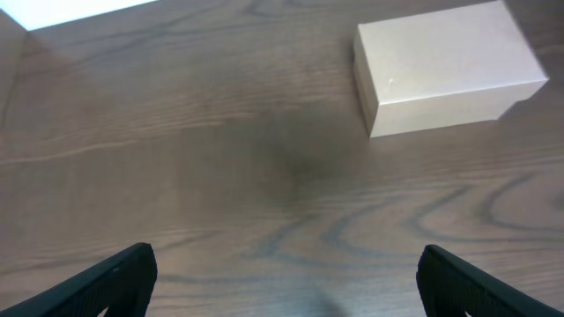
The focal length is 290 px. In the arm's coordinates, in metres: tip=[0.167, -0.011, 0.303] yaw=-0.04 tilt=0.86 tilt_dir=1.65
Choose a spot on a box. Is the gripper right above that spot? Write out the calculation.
Box: pixel (447, 66)
Where the gripper would land: (313, 273)
Gap right in the image ≈ 0.176 m
Gap up in the image ≈ 0.237 m
Image right, in the arm's axes = (cos(yaw), sin(yaw)) = (cos(-0.04), sin(-0.04)) = (0.999, -0.040)
Image up, in the arm's axes = (-sin(yaw), cos(yaw)) = (0.040, 0.999)
Move = gap right × image right + gap up × image up = 0.176 × (0.999, -0.040) + 0.237 × (0.040, 0.999) = (0.185, 0.230) m
Goal = tip + move = (0.167, -0.011) + (0.185, 0.230) = (0.352, 0.219) m
Length of the move = √(0.185² + 0.230²) = 0.295 m
Lined up (within 0.02 m)? 0.295 ≥ 0.02, so no
